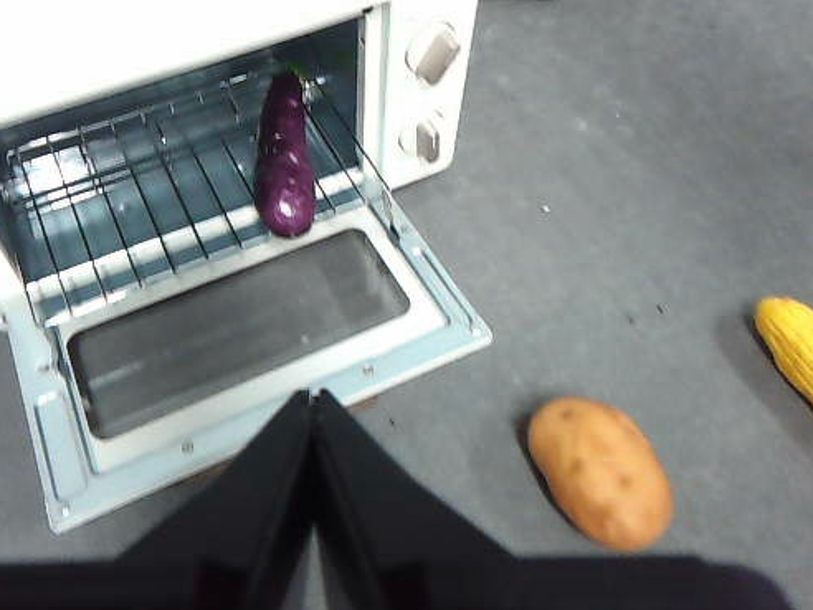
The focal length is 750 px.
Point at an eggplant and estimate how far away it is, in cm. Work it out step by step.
Pixel: (286, 200)
Edges: (258, 154), (306, 154)
Apparent span = 306 - 258 = 48 px
Real span ~ 3.3 cm
Distance = focal length * real span / apparent span = 750 * 3.3 / 48 = 51.6 cm
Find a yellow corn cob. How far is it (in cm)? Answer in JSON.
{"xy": [792, 328], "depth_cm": 49.6}
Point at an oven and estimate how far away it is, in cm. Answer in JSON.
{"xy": [65, 96], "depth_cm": 40.6}
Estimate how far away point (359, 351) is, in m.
0.490
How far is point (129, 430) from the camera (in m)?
0.511
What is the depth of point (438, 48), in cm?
47.8
